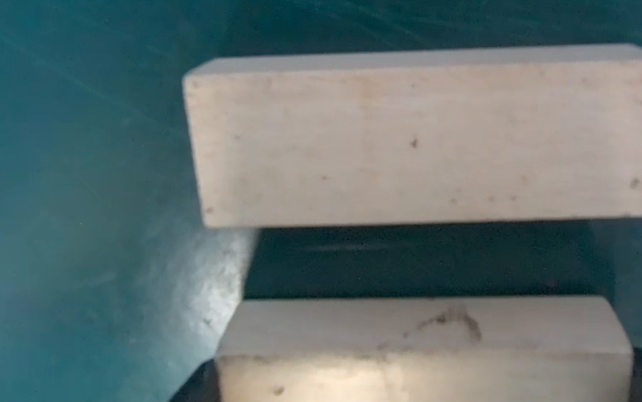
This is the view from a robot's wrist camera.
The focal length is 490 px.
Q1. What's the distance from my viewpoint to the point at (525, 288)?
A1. 9.9 centimetres.

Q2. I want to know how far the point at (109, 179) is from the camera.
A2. 10.5 centimetres.

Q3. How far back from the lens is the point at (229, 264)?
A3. 10.8 centimetres.

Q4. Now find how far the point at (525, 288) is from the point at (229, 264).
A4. 6.1 centimetres.

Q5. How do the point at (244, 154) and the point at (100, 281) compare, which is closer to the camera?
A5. The point at (244, 154).

